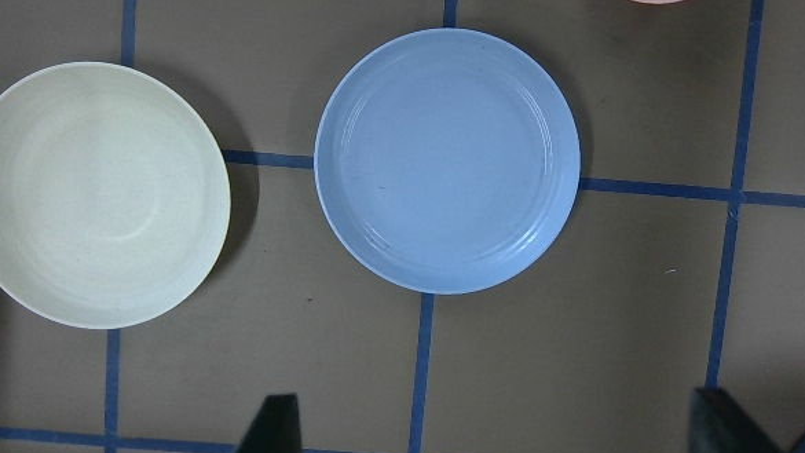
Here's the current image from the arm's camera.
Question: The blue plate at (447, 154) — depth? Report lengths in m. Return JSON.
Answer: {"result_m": 0.502}

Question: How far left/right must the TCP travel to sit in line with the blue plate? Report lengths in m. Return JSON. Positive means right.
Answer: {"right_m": -0.009}

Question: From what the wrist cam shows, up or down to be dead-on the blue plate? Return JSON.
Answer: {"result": "up"}

